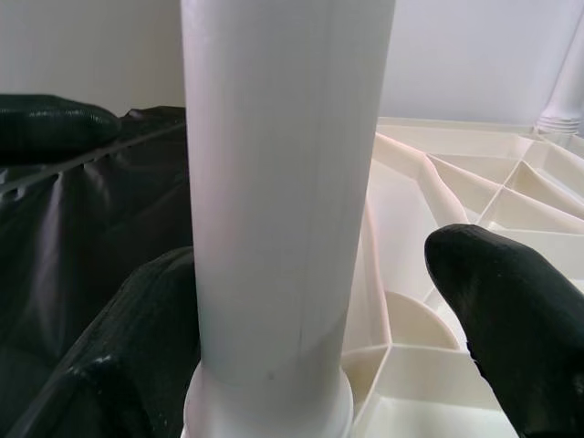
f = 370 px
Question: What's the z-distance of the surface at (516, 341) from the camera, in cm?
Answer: Around 6.5 centimeters.

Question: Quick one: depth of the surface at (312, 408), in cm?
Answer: About 8.6 centimeters from the camera.

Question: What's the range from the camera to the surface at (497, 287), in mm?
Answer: I'd estimate 71 millimeters.

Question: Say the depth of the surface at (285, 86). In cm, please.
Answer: 5.7 centimeters from the camera.

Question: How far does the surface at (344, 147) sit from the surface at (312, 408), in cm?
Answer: ~6.1 centimeters

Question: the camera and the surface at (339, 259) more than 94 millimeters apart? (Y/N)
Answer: N

